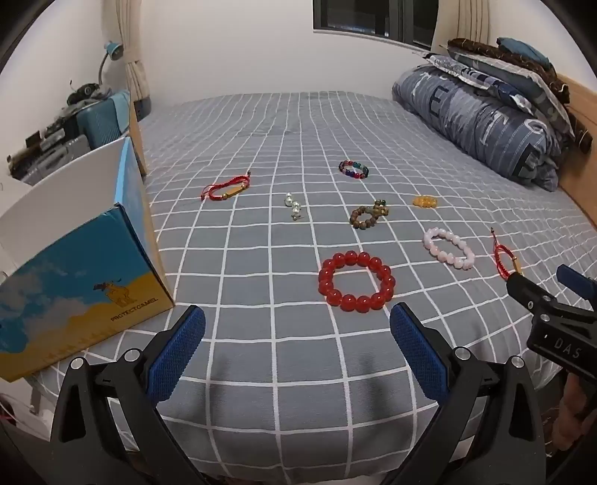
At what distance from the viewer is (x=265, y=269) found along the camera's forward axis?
8.91 inches

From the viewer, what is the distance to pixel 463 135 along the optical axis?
608 millimetres

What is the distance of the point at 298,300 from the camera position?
199 mm

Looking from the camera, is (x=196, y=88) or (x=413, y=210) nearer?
(x=413, y=210)

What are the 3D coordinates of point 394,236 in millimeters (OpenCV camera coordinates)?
(119, -10, 262)

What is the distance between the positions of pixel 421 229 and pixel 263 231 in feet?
0.671

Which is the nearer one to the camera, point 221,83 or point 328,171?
point 328,171

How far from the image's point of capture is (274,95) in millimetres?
994

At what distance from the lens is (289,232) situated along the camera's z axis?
0.266 m

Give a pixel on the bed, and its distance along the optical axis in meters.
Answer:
(261, 123), 0.737 meters

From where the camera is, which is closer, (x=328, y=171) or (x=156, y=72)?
(x=328, y=171)

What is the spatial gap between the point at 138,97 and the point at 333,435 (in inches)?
57.86

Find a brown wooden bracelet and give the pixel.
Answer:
[368, 216]

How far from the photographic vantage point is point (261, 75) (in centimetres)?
95.9

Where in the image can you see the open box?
[84,275]

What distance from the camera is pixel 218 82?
0.956 meters

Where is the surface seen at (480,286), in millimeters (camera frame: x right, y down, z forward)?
(210, 47, 197)

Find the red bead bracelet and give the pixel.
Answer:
[356,281]

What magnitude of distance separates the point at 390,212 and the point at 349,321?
7.19 inches

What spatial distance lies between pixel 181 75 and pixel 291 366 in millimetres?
1411

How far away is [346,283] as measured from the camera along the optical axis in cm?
21.3
